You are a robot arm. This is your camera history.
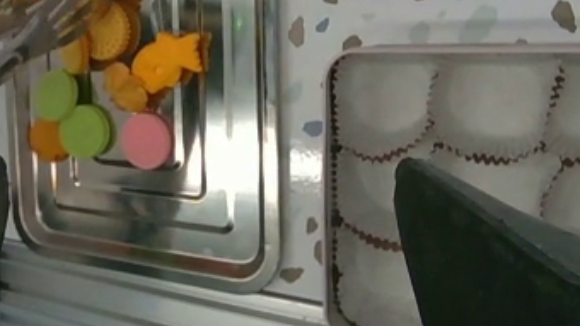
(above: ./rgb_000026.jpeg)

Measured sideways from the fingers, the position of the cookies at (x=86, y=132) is 3.8 in to the left.
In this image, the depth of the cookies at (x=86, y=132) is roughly 21.5 in.
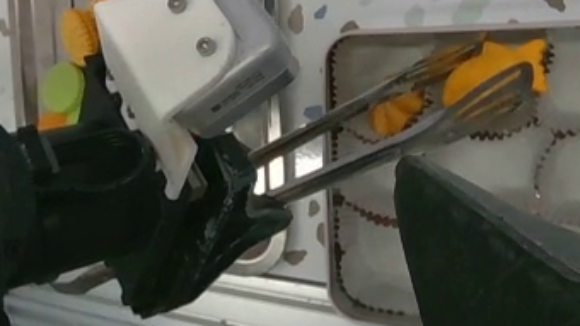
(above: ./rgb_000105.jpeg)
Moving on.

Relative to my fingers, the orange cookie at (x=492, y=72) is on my right.
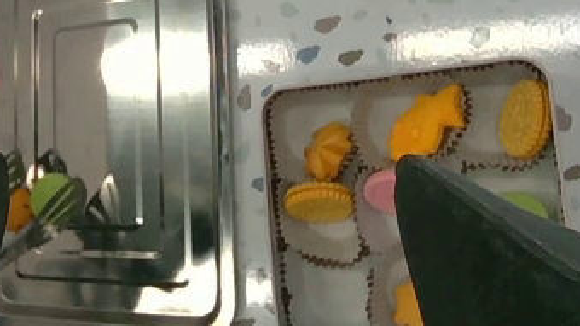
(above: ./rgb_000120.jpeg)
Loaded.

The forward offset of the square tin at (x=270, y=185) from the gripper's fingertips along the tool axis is 6.5 in.
